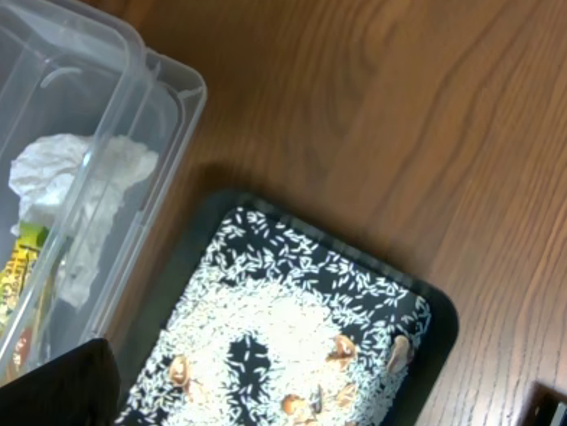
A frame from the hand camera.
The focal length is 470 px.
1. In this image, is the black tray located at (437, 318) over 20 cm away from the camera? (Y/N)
Y
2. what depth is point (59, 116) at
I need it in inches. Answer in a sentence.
Point (59, 116) lies at roughly 14.4 in from the camera.
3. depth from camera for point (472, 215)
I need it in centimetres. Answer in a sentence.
In camera coordinates, point (472, 215) has a depth of 32.9 cm.
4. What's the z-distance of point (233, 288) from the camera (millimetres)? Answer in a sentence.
The z-distance from the camera to point (233, 288) is 340 mm.
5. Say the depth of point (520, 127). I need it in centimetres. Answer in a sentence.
Measured from the camera, point (520, 127) is 33.0 cm away.
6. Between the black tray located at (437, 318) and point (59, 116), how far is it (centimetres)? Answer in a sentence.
Between point (59, 116) and the black tray located at (437, 318), the distance is 31.3 cm.
